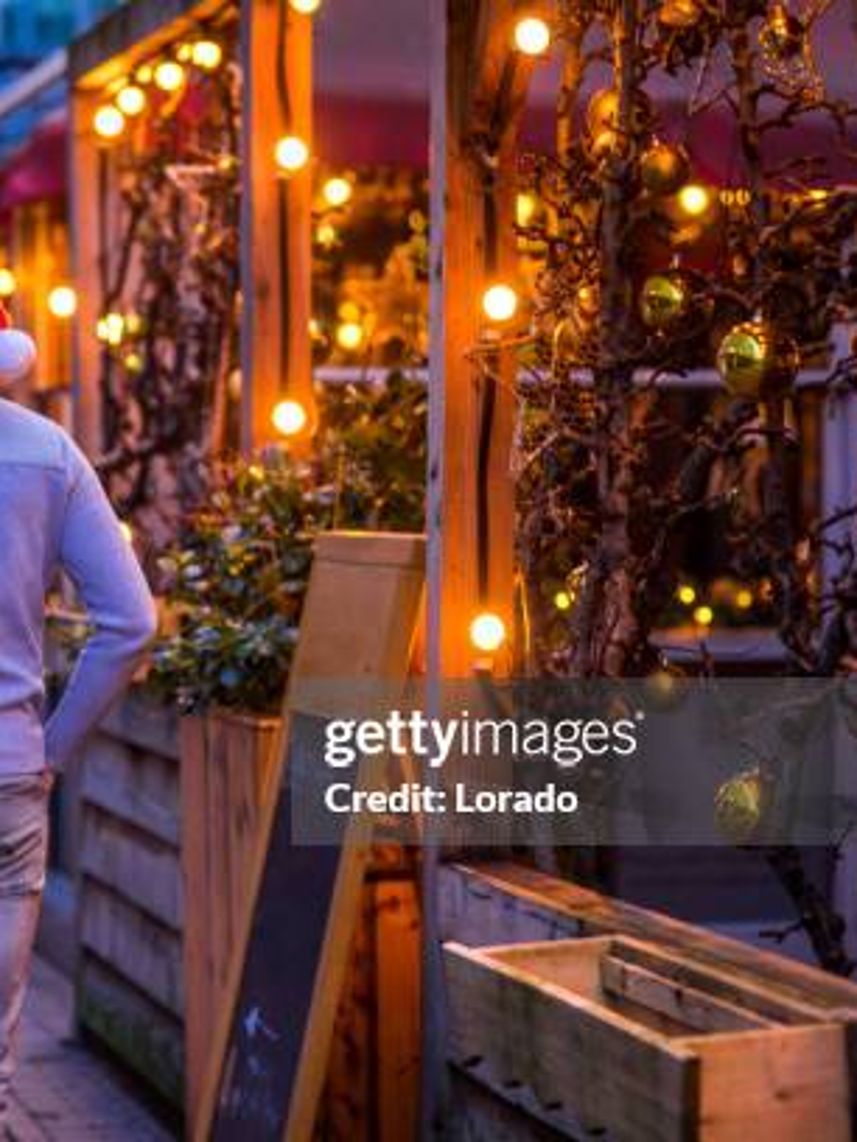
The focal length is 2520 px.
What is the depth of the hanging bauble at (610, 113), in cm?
466.0
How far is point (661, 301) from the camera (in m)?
4.36
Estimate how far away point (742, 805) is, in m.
4.18
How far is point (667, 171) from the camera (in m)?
4.41
